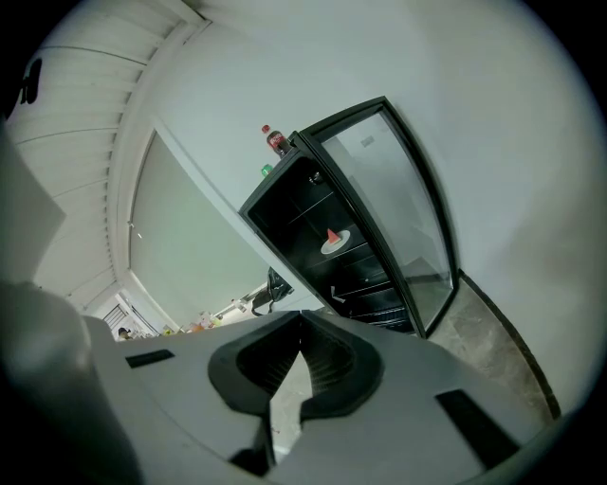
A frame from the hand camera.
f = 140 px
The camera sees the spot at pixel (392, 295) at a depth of 76.9 cm.
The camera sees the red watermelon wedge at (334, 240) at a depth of 66.4 cm.
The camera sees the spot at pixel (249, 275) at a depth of 141.0 cm.
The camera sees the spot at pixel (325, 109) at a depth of 58.1 cm.
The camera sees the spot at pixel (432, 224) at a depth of 51.0 cm.
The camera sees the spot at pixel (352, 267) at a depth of 91.2 cm.
